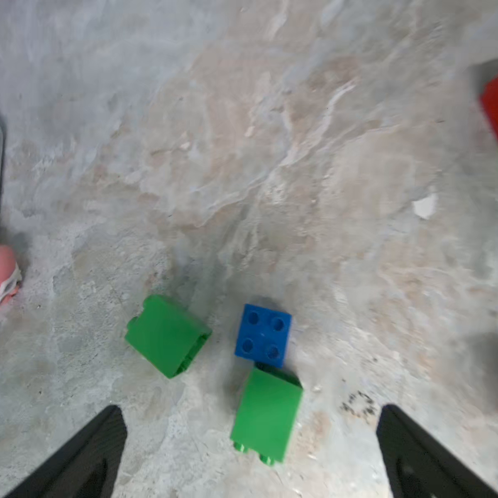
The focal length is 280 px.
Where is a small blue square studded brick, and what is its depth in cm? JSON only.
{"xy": [262, 338], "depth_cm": 17.8}
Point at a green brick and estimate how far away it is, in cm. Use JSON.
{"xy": [166, 334], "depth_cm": 17.2}
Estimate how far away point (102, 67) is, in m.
0.259
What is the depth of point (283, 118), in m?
0.230
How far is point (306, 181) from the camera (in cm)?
21.7
